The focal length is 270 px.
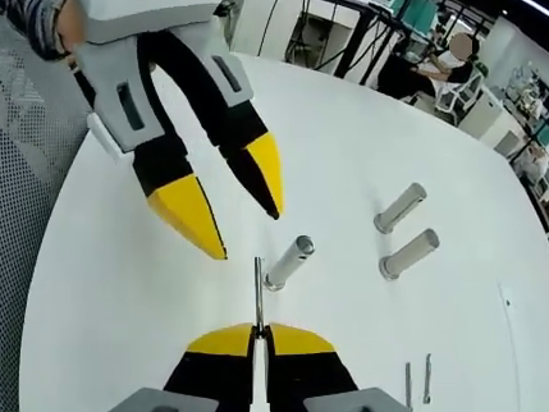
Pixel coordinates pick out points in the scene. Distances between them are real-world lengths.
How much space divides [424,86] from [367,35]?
0.659 m

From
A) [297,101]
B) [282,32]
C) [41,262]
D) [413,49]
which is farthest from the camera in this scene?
[413,49]

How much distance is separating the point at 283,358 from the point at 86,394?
0.470 ft

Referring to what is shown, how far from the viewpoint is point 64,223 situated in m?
0.170

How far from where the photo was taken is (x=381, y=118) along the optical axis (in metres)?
0.445

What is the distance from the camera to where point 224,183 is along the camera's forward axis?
24.6cm

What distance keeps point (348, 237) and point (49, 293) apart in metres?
0.263

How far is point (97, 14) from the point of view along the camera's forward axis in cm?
7.3

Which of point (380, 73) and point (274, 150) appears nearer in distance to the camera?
point (274, 150)

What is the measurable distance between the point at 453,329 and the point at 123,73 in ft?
1.186

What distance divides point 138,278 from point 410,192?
0.806 feet

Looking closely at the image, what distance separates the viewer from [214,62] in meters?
0.133

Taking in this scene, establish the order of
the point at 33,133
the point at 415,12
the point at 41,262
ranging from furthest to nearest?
the point at 415,12
the point at 33,133
the point at 41,262

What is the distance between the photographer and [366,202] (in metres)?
0.294

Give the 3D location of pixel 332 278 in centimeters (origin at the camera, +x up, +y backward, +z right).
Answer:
(-6.2, -22.4, 5.0)

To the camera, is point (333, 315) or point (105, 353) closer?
point (105, 353)

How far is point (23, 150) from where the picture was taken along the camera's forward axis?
0.155m

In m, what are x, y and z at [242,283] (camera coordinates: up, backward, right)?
(-0.058, -0.196, -0.023)

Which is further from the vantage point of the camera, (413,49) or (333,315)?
(413,49)

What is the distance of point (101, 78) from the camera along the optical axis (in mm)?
95

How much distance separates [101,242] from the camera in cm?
17.5

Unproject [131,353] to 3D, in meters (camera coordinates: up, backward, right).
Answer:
(-0.098, -0.139, -0.091)
